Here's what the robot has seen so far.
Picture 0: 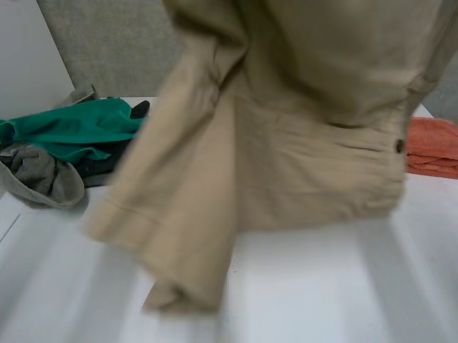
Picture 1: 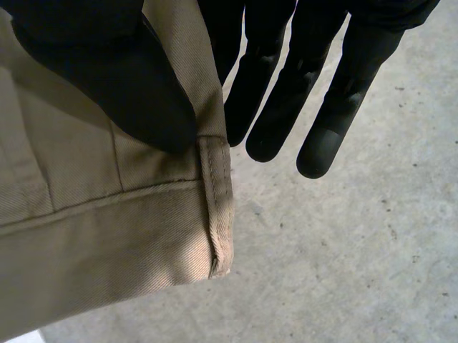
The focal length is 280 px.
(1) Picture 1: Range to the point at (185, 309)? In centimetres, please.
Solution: 64.6
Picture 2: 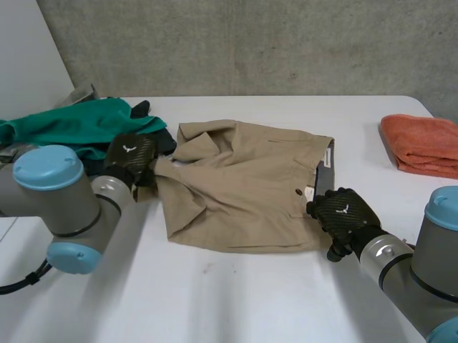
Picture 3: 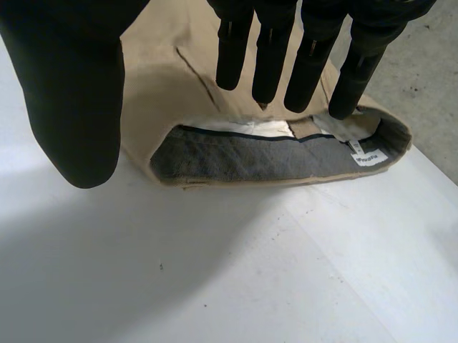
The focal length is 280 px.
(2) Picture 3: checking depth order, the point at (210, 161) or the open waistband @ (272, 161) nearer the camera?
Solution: point at (210, 161)
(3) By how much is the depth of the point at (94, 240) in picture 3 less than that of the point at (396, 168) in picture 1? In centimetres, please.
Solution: 59.5
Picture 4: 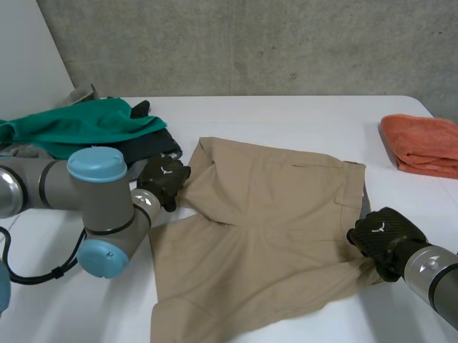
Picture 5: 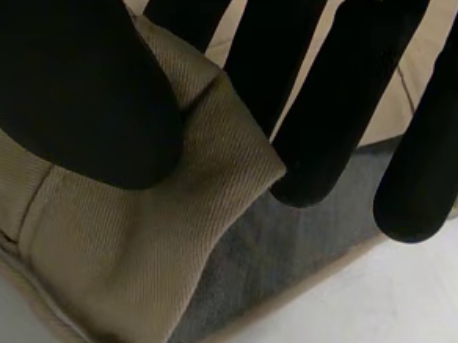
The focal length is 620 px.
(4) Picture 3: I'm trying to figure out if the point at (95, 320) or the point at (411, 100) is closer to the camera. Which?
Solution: point at (95, 320)
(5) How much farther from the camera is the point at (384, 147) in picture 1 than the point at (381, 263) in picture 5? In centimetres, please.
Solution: 48.7
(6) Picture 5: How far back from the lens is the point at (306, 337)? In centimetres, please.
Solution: 19.3
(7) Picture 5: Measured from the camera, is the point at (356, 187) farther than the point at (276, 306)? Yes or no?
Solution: Yes
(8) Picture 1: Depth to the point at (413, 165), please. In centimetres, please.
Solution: 70.6
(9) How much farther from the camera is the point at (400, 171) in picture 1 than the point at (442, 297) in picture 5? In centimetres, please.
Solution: 46.4
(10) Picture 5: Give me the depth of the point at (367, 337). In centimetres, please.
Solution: 20.8
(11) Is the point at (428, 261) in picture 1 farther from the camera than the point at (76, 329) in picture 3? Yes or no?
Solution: Yes
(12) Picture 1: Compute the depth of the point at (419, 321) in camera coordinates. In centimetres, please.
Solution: 64.0
